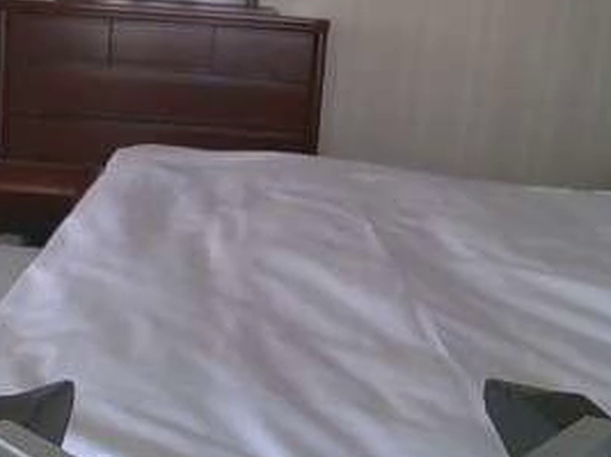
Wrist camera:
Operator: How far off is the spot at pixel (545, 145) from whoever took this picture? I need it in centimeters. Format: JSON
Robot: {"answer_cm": 382}
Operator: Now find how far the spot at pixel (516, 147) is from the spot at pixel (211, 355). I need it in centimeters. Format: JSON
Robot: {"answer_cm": 321}
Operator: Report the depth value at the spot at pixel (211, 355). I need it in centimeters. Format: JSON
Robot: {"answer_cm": 77}
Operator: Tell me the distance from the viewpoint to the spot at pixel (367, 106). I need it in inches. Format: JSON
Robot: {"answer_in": 145}
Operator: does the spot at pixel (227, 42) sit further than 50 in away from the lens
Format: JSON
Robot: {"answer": true}
